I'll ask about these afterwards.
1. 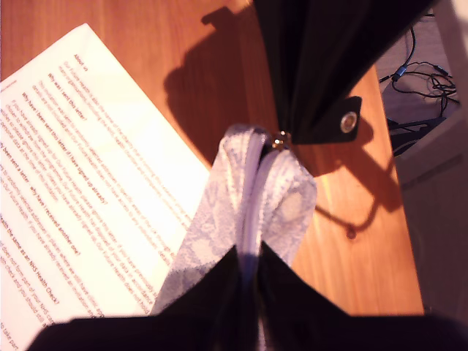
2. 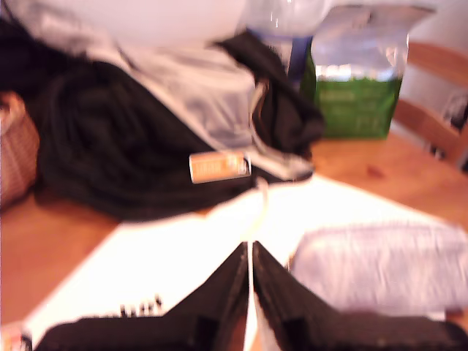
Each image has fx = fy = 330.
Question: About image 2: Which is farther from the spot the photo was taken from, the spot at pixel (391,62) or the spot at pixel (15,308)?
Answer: spot at pixel (391,62)

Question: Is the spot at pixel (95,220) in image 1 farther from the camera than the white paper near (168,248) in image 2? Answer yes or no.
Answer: no

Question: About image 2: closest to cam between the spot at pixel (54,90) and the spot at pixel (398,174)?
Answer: spot at pixel (54,90)

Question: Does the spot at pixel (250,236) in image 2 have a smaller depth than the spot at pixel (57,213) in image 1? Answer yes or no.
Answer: no

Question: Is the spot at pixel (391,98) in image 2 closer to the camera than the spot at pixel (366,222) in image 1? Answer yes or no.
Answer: no

